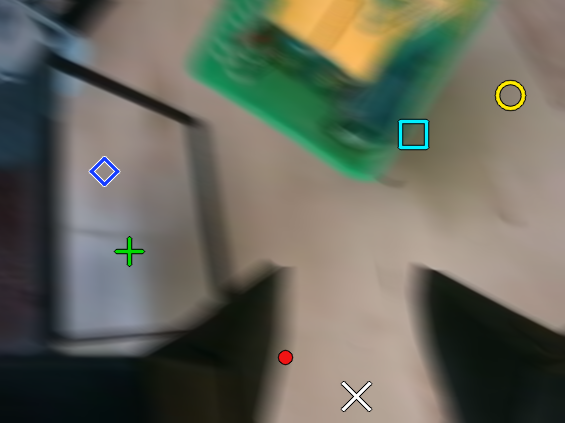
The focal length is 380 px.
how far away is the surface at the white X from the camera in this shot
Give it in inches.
10.1 inches.
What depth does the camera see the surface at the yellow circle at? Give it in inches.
9.2 inches.
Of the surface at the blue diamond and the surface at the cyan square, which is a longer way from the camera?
The surface at the blue diamond.
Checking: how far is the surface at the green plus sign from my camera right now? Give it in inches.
17.7 inches.
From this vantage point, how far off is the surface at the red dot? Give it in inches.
11.6 inches.
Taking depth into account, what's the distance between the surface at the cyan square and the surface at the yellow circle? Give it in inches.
2.6 inches.
